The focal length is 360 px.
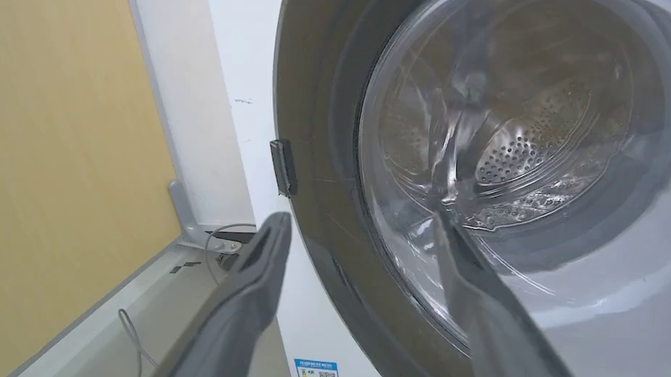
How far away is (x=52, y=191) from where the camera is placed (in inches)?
30.39

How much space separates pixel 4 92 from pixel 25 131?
0.08 metres

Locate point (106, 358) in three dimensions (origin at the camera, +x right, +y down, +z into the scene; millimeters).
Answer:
(-509, 378, 806)

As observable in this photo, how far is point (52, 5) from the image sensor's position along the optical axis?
2.485 feet

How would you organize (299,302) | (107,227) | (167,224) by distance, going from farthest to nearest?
1. (167,224)
2. (107,227)
3. (299,302)

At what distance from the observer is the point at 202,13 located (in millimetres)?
899

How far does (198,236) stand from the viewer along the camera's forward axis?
3.684 feet

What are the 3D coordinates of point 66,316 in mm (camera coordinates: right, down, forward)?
(-588, 281, 802)

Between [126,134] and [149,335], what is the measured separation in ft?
1.62

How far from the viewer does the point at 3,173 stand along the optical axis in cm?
68.9

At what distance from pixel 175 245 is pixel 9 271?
42.2 cm

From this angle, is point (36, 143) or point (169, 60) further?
point (169, 60)

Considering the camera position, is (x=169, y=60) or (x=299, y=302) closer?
(x=299, y=302)

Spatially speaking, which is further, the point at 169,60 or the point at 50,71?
the point at 169,60

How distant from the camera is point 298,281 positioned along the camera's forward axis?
480 mm

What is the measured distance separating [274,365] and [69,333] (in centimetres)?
47.7

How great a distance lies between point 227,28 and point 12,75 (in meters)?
0.60

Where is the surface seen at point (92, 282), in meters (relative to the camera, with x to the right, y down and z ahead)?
(-0.565, 0.220, 0.857)

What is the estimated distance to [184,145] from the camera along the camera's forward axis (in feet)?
3.54

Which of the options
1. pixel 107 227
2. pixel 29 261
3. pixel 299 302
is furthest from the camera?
pixel 107 227

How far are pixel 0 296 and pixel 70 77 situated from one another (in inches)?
18.02

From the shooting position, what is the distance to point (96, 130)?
86.0 centimetres

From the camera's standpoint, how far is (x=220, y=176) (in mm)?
1096
